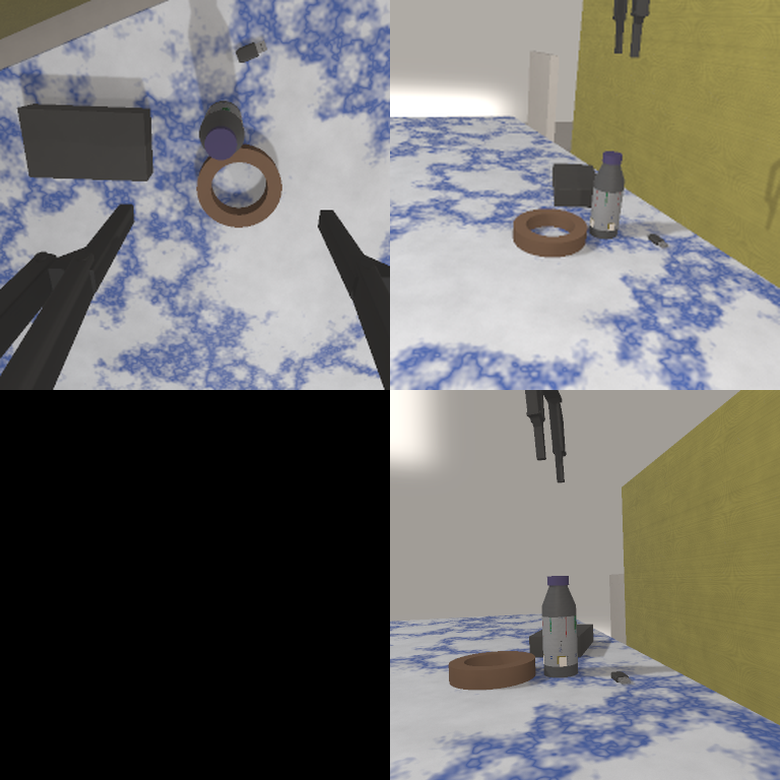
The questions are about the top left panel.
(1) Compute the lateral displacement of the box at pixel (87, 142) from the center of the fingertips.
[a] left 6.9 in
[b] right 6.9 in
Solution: a
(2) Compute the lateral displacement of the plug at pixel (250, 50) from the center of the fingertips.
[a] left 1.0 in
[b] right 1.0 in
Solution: b
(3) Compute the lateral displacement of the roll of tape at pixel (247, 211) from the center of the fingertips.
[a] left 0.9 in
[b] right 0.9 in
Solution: b
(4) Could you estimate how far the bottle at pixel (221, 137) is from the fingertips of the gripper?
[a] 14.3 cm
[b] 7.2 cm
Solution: a
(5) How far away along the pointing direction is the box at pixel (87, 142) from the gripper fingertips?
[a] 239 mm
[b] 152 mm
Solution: a
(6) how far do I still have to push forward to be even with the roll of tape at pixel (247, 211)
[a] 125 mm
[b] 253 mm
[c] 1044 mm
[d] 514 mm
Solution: b
